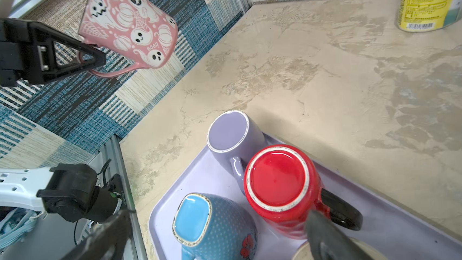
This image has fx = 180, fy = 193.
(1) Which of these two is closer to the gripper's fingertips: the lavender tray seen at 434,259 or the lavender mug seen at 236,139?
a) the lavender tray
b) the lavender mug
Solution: b
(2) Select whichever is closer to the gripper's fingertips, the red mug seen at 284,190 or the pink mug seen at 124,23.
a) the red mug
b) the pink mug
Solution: a
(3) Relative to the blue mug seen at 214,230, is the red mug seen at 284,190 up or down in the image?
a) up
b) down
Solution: a
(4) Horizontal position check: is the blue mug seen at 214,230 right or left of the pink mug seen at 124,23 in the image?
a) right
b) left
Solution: a
